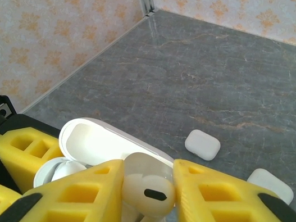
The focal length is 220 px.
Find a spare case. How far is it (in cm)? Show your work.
Position in the image: (202, 144)
Endpoints: (187, 136), (217, 153)
Size in the image = √((217 - 187)² + (153 - 136)²) = 34 px
Actual size ≈ 5.9 cm
Depth = focal length · actual size / size in the image = 220 · 5.9 / 34 = 38.2 cm
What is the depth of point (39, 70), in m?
0.646
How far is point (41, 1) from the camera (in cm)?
57.7
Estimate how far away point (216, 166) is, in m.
0.381
